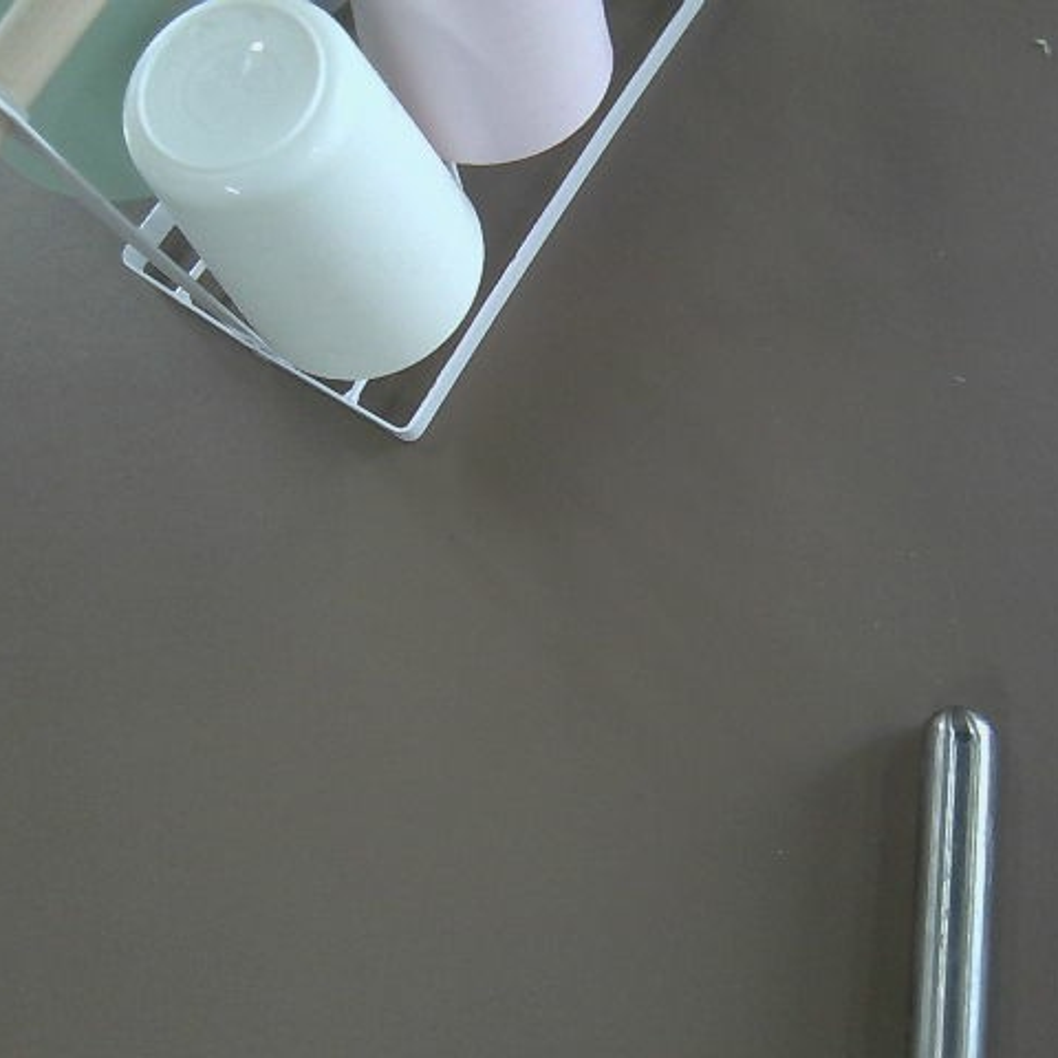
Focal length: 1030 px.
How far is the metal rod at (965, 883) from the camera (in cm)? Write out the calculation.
Actual size ≈ 2.2 cm
Edge pixels: (920, 882), (991, 885)
Apparent size = sqrt((991 - 920)^2 + (885 - 882)^2) = 71 px
Distance from the camera = focal length * actual size / apparent size = 1030 * 2.2 / 71 = 31.9 cm
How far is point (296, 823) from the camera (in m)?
0.364
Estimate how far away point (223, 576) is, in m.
0.379
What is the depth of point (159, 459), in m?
0.386
